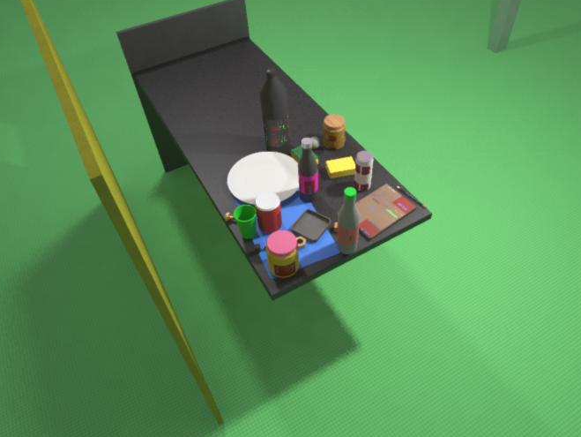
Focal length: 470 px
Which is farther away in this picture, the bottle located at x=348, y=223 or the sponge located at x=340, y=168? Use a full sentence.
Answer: Of the bottle located at x=348, y=223 and the sponge located at x=340, y=168, the camera is farther from the sponge.
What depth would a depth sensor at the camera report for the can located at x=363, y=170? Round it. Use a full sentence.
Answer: Relative to the camera, the can located at x=363, y=170 sits at a depth of 1.4 meters.
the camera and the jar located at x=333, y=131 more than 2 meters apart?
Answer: no
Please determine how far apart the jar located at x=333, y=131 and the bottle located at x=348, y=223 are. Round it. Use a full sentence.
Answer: A string stretched from the jar located at x=333, y=131 to the bottle located at x=348, y=223 would measure 0.5 meters.
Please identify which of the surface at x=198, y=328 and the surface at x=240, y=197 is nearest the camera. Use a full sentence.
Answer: Between the surface at x=198, y=328 and the surface at x=240, y=197, the one more in the foreground is the surface at x=240, y=197.
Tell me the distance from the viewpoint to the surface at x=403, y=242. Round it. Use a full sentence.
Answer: The surface at x=403, y=242 lies at roughly 2.1 meters from the camera.
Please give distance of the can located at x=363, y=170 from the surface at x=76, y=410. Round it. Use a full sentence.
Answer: The can located at x=363, y=170 and the surface at x=76, y=410 are 1.3 meters apart.
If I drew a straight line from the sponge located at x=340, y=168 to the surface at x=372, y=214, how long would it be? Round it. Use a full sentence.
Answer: A string stretched from the sponge located at x=340, y=168 to the surface at x=372, y=214 would measure 0.2 meters.
